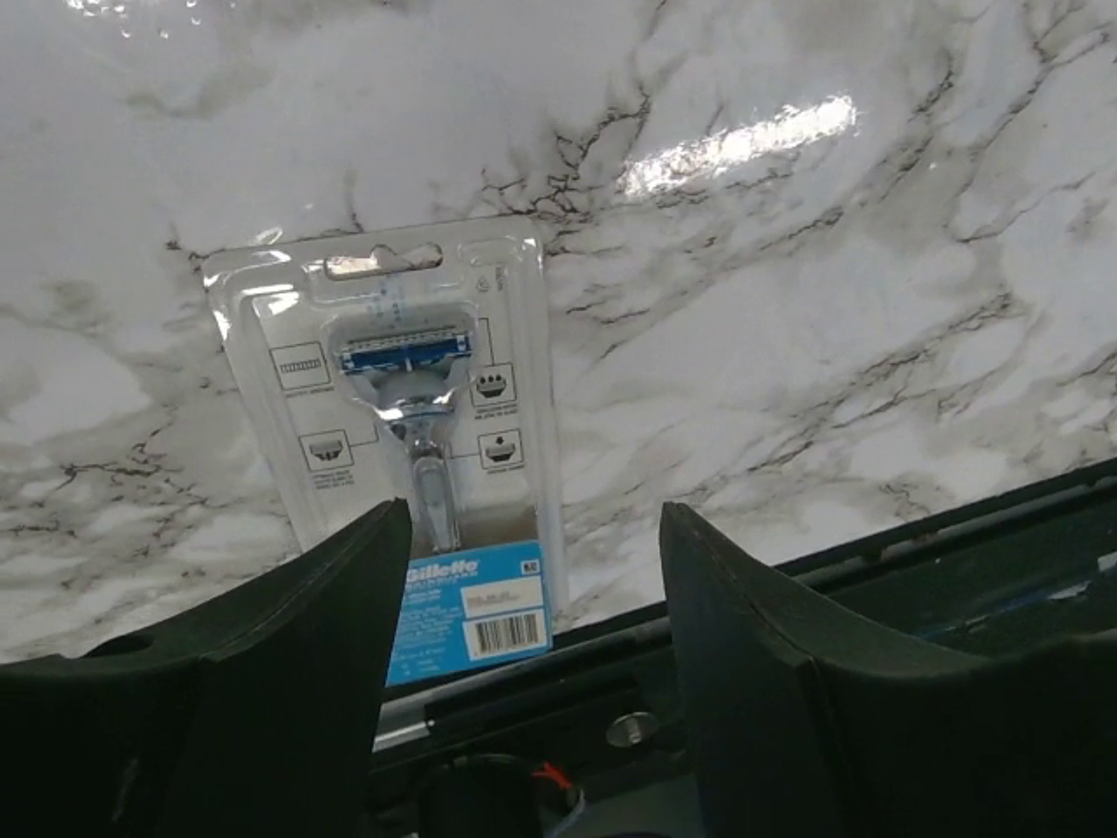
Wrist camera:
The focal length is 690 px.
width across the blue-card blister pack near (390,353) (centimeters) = 10.4
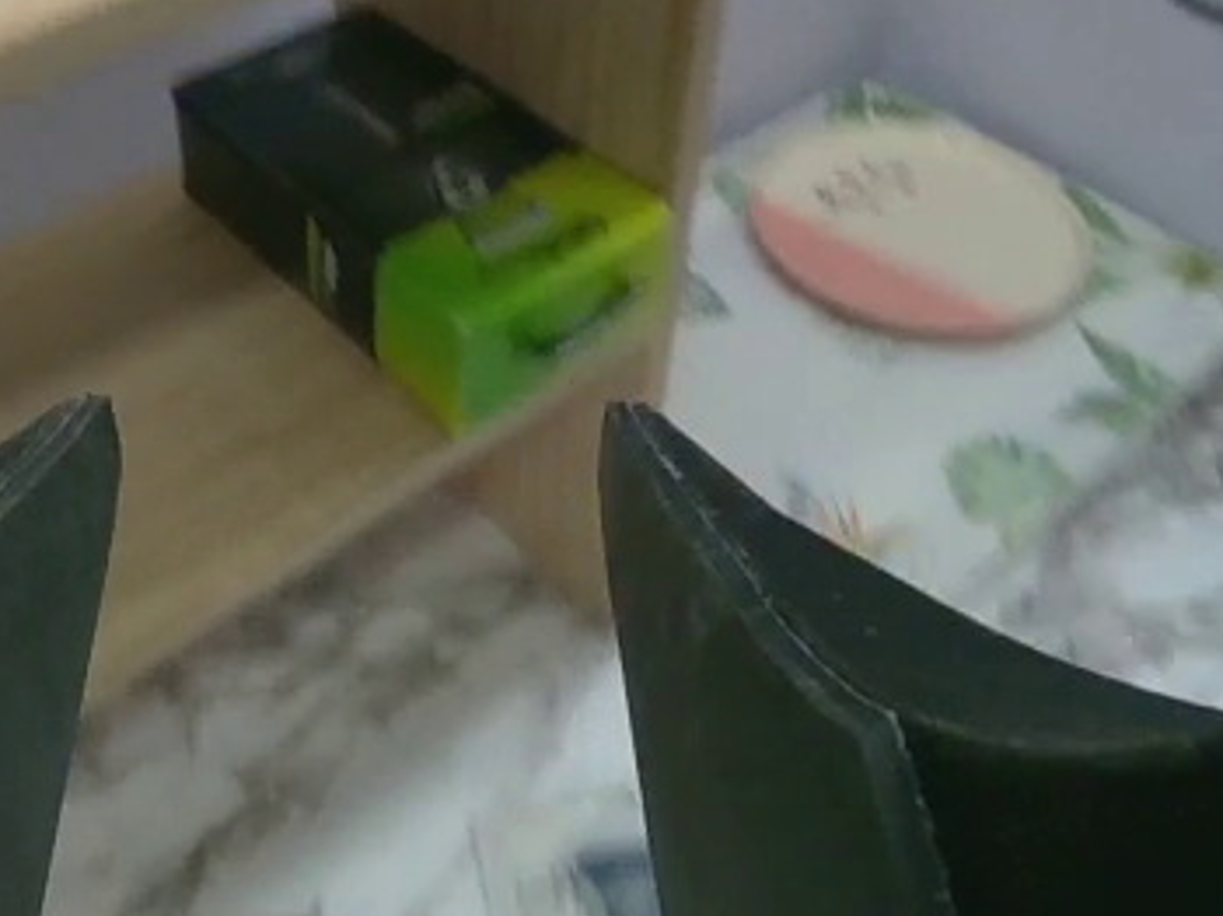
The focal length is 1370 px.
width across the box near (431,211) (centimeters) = 10.7
